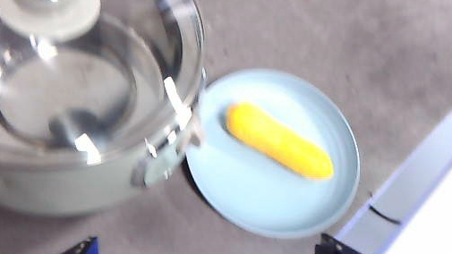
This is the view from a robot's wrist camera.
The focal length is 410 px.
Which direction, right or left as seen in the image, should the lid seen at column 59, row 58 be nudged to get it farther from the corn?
Left.

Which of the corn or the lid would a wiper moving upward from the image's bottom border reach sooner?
The corn.

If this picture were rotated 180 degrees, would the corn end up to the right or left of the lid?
Left.

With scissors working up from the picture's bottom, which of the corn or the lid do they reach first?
The corn.

